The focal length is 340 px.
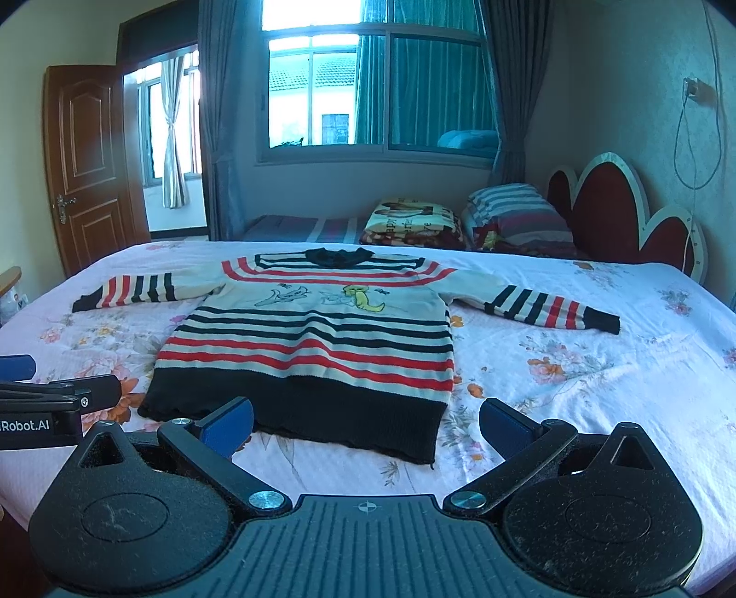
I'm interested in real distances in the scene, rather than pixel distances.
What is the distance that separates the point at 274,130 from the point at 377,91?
75.5 centimetres

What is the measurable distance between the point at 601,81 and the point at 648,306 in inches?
62.72

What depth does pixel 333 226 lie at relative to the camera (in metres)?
2.007

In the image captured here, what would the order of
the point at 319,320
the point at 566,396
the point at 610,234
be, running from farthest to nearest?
the point at 610,234, the point at 319,320, the point at 566,396

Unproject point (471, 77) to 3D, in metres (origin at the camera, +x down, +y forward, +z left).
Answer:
(-1.716, 1.924, -0.735)

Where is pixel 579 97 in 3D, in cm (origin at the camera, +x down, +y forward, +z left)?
(-136.7, 150.0, -131.1)

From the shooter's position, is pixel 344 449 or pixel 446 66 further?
pixel 446 66

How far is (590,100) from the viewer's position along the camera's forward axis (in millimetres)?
1403

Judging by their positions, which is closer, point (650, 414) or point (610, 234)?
point (650, 414)

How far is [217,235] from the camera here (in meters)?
2.119

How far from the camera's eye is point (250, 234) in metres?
1.854

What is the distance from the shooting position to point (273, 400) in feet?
1.221

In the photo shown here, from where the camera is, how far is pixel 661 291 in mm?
652

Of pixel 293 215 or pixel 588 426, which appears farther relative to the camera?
pixel 293 215

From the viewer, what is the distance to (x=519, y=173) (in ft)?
6.391

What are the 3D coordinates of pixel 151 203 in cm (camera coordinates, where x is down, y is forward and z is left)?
(-138.7, 338.1, 264.4)

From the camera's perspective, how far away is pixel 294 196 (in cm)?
212.0

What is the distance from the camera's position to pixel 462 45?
1765 millimetres

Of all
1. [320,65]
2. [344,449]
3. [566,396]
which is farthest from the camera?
[320,65]

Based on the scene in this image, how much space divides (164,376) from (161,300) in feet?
0.837

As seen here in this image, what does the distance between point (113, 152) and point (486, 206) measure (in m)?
2.589

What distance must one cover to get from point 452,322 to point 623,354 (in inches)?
12.16

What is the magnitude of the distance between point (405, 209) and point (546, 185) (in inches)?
41.10
